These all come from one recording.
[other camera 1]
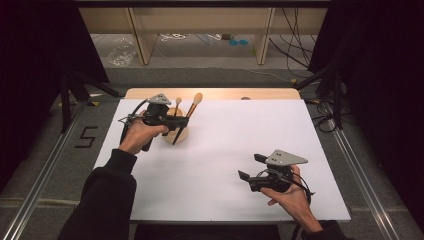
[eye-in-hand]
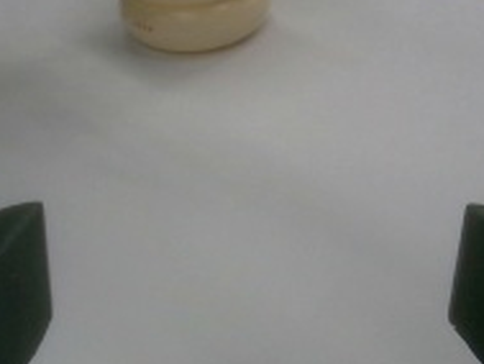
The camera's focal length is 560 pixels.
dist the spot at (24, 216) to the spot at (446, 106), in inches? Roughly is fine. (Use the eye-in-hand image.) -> 11
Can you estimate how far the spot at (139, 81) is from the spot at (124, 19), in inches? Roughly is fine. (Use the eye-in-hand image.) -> 2
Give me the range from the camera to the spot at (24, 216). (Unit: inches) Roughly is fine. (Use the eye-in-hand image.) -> 3
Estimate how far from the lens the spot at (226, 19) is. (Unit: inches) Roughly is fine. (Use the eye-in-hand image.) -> 14
